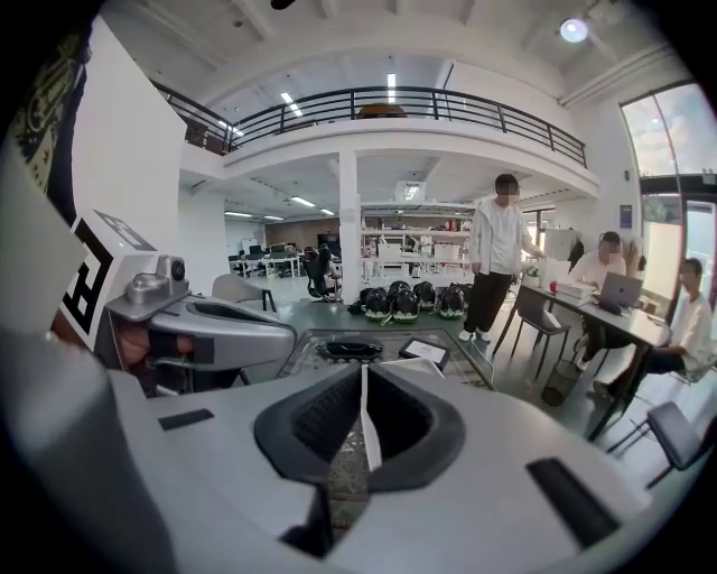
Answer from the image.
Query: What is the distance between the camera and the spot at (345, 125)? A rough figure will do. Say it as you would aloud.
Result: One hundred ninety centimetres.
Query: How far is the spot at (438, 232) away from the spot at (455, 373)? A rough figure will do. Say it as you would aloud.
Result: Two hundred twenty-four centimetres.
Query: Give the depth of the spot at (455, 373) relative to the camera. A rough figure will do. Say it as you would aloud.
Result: Forty-four centimetres.
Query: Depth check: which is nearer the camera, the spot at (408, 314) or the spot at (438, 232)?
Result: The spot at (408, 314).
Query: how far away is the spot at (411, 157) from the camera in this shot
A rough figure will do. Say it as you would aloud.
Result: Two hundred sixty-five centimetres.
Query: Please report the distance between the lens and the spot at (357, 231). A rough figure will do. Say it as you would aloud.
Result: Two hundred forty-two centimetres.
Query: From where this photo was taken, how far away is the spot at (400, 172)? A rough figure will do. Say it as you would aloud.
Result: Three hundred thirty-one centimetres.
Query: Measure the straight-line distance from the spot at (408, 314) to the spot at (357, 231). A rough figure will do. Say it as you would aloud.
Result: One hundred thirty-six centimetres.
